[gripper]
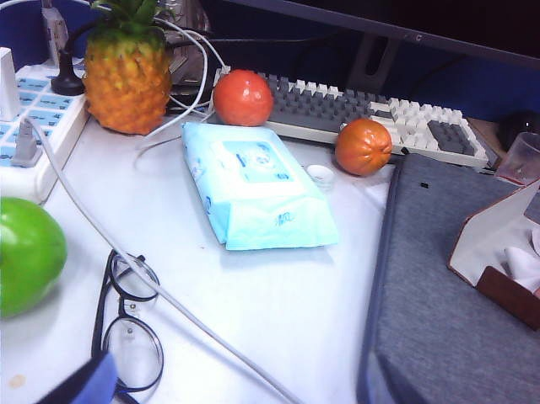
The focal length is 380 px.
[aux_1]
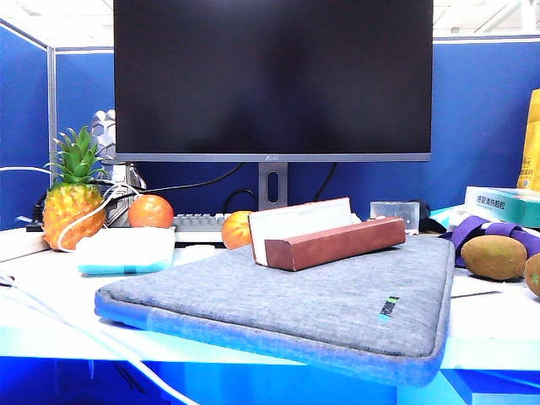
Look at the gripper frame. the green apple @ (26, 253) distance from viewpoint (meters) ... 0.241
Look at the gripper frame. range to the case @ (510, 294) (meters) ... 0.339
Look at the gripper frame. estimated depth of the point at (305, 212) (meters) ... 0.377
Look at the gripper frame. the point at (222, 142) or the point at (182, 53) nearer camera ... point at (222, 142)
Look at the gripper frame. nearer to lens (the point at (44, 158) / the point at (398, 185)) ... point at (44, 158)
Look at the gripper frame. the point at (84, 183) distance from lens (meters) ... 0.401
